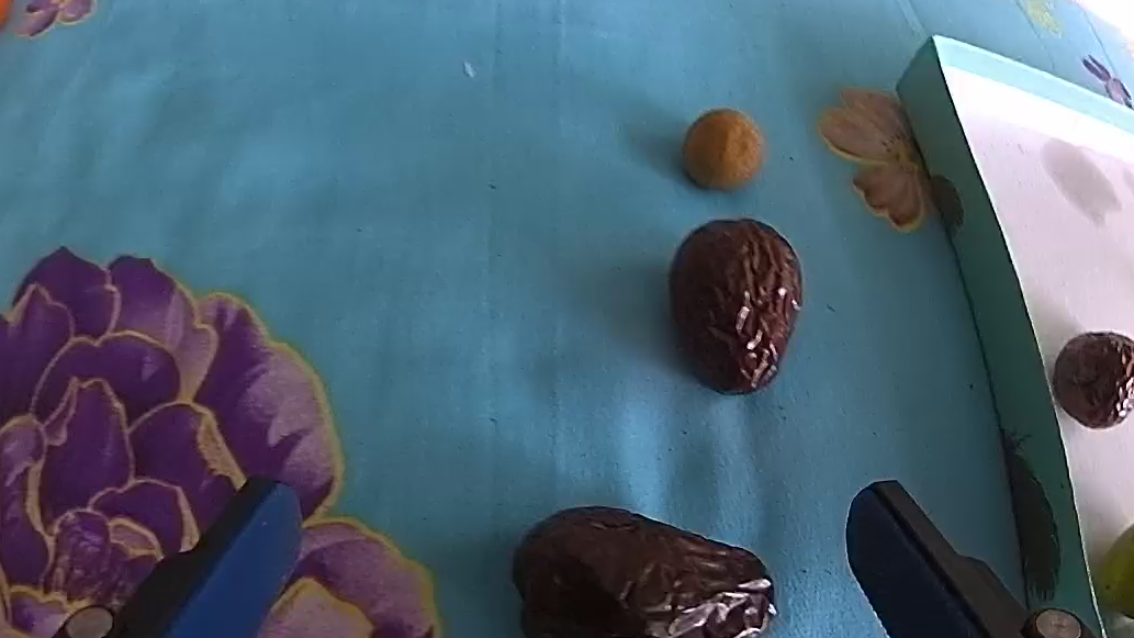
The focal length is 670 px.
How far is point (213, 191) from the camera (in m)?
0.17
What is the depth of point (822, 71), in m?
0.25
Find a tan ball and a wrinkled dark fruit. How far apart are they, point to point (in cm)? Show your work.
Tan ball: at (722, 148), depth: about 19.6 cm
Wrinkled dark fruit: at (737, 304), depth: about 16.0 cm
Difference in the image plane: about 4.6 cm
Depth difference = 19.6 - 16.0 = 3.6 cm
Straight-line distance = sqrt(difference in the image plane^2 + depth difference^2) = sqrt(4.6^2 + 3.6^2) = 5.8 cm
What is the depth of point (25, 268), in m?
0.15
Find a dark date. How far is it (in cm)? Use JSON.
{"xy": [641, 593], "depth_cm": 11.3}
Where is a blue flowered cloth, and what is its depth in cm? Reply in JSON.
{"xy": [339, 170], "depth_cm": 18.6}
